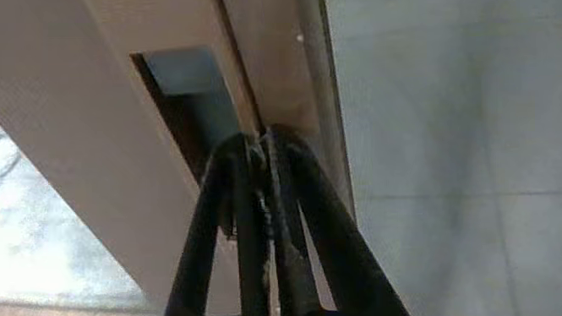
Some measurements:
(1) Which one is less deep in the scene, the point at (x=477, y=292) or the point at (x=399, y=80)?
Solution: the point at (x=477, y=292)
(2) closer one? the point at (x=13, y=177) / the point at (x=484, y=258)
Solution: the point at (x=484, y=258)
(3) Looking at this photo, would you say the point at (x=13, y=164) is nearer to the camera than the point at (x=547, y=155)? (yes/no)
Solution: no
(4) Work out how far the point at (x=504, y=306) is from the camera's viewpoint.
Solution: around 1.07 meters
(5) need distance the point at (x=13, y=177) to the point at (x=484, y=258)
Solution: around 1.25 meters
